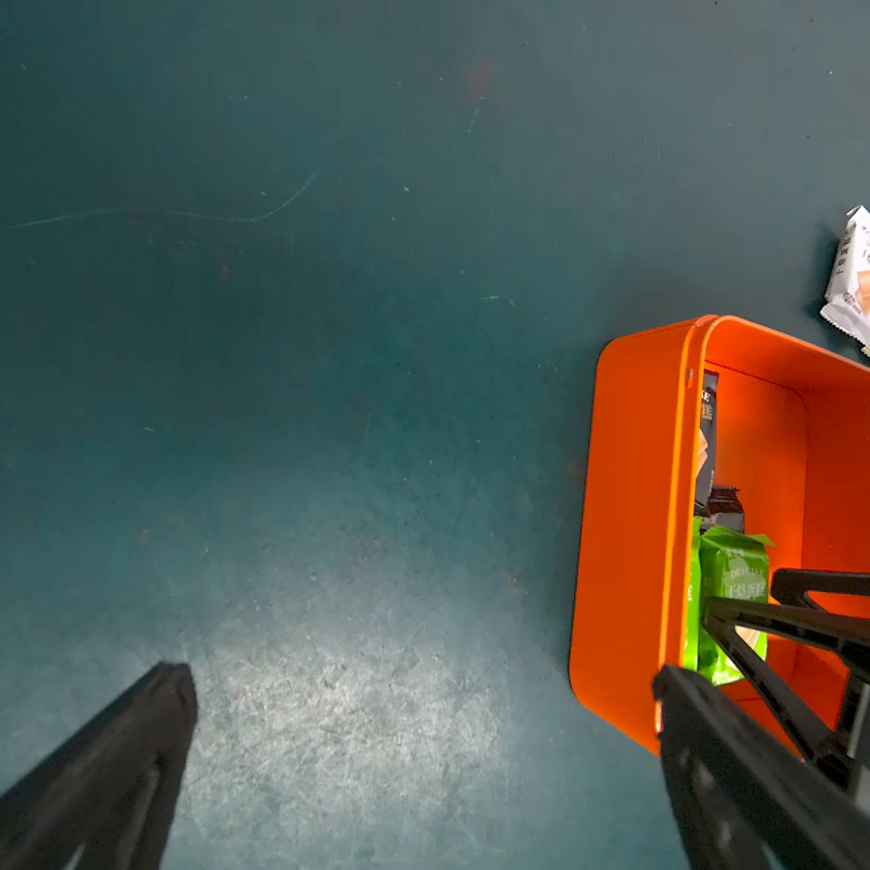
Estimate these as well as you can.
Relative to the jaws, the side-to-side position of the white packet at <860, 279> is 29.4 cm right.
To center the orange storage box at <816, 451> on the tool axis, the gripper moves 24.6 cm right and 6.4 cm down.
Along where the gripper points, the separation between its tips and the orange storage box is 20.4 cm.
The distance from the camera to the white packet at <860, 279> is 33.0 cm.
